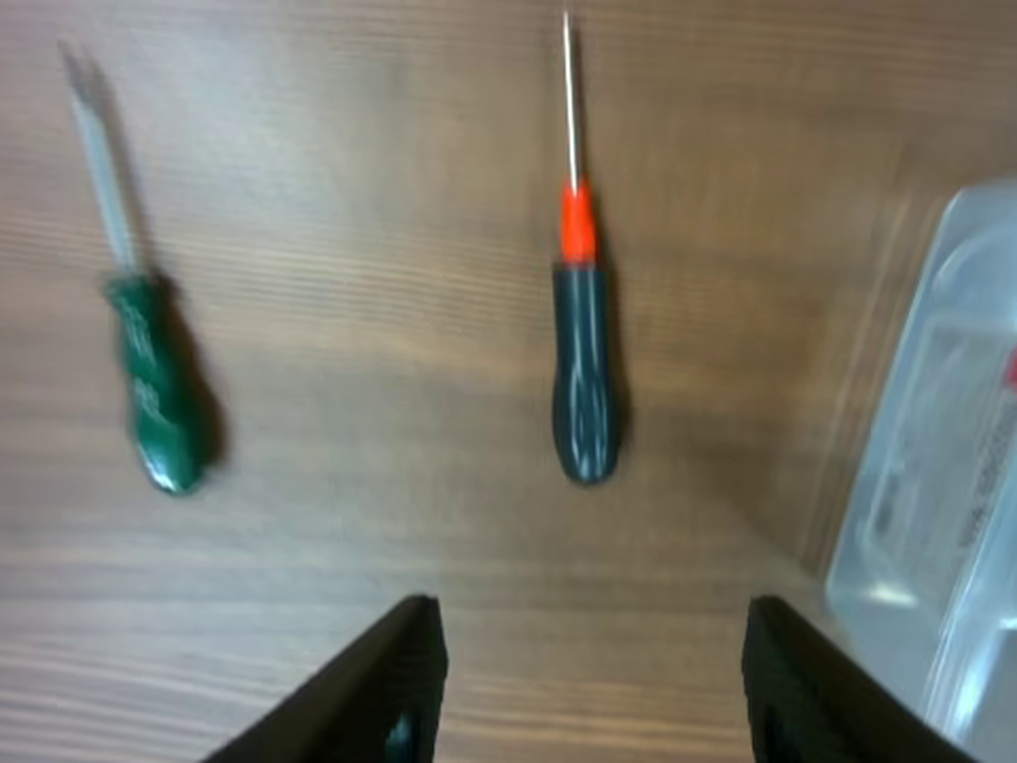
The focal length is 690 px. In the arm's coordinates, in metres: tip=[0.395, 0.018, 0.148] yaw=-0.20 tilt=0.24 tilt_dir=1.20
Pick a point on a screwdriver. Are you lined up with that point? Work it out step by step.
Screwdriver: at (583, 384)
Spot straight below the gripper: (581, 394)
Offset right in the picture ≈ 0.001 m
Offset up in the picture ≈ 0.003 m
Picture right, in the arm's axes = (cos(yaw), sin(yaw)) = (cos(-0.20), sin(-0.20)) = (0.980, -0.199)
Picture up, in the arm's axes = (-sin(yaw), cos(yaw)) = (0.199, 0.980)
Move = offset right × picture right + offset up × picture up = 0.001 × (0.980, -0.199) + 0.003 × (0.199, 0.980) = (0.002, 0.003) m
Goal = tip + move = (0.395, 0.018) + (0.002, 0.003) = (0.397, 0.021) m
Distance to move = √(0.002² + 0.003²) = 0.004 m
Lined up (within 0.02 m)? 0.004 < 0.02, so yes
